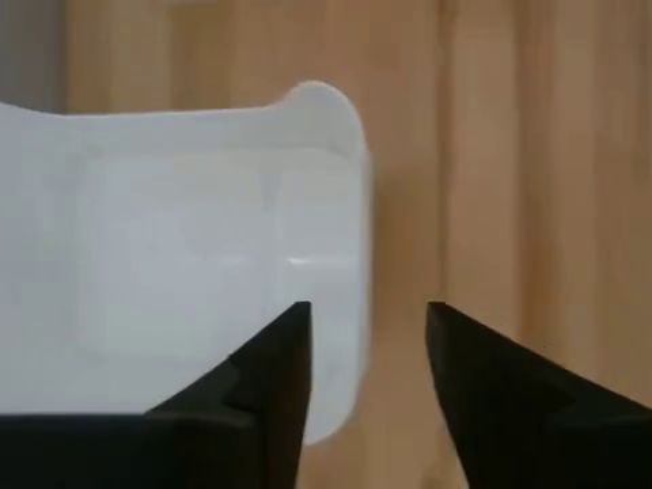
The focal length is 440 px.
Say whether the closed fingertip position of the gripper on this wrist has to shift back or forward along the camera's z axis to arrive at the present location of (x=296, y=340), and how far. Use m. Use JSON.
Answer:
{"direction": "back", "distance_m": 0.025}

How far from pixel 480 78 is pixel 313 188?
0.416ft

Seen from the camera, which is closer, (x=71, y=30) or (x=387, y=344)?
(x=387, y=344)

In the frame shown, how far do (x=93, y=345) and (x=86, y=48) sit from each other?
8.48 inches

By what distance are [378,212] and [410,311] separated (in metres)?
0.068

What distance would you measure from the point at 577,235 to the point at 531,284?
1.60 inches

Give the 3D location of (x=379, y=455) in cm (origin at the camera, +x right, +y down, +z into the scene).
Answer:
(3.5, 13.8, 28.6)

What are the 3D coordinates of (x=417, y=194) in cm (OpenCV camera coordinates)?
(5.9, -3.2, 28.3)

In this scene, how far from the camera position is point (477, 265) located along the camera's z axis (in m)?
0.277

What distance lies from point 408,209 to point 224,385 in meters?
0.233

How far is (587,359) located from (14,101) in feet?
1.315

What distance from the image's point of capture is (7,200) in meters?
0.251

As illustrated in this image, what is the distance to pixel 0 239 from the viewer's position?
0.248 meters

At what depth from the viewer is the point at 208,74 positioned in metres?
0.307

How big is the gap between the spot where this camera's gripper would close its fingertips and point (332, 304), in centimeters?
17.3

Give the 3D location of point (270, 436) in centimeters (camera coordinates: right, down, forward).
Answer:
(-0.8, 2.8, 6.5)

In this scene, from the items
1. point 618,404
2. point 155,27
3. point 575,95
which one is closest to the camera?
point 618,404

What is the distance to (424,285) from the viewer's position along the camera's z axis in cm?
28.2

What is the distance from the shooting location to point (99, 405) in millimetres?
246

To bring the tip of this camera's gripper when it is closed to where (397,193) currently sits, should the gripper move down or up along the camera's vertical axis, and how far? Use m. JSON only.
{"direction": "up", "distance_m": 0.053}

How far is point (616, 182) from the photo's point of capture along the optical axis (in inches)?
10.43

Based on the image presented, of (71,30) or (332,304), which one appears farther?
(71,30)

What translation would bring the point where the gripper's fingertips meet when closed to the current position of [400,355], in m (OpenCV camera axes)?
(0.037, 0.052, 0.175)

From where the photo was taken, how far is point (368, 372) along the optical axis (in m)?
0.287

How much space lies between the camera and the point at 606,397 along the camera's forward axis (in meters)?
0.061

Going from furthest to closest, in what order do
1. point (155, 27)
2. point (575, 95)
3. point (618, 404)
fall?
1. point (155, 27)
2. point (575, 95)
3. point (618, 404)

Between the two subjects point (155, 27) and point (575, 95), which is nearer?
point (575, 95)
